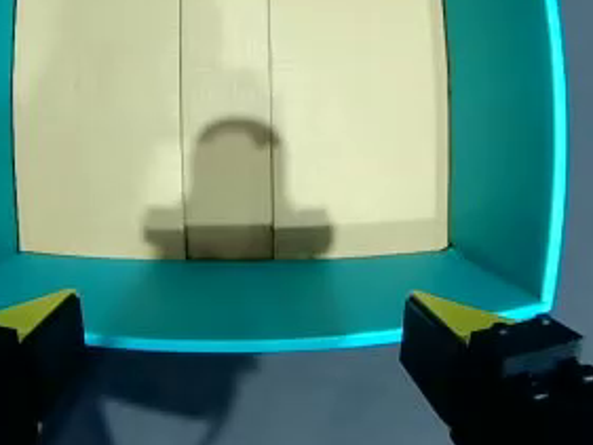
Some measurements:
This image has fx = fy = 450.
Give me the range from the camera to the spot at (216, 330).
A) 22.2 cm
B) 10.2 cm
A
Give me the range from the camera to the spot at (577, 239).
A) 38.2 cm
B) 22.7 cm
A
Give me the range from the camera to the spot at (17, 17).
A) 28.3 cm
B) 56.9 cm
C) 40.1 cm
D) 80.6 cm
A
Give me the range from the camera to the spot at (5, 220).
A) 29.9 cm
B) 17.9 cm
A
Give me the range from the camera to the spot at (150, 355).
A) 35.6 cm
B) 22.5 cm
A
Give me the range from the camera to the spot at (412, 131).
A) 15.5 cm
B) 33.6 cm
B
